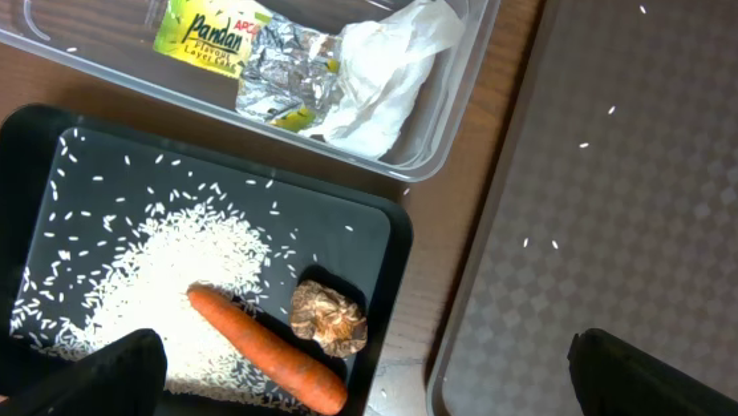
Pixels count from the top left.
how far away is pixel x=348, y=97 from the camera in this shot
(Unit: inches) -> 11.5 in
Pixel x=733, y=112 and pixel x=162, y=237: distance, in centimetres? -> 45.0 cm
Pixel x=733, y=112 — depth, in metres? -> 0.335 m
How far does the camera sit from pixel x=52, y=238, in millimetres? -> 310 mm
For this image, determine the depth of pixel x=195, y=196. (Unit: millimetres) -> 315 mm
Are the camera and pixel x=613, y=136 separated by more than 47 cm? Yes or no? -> No
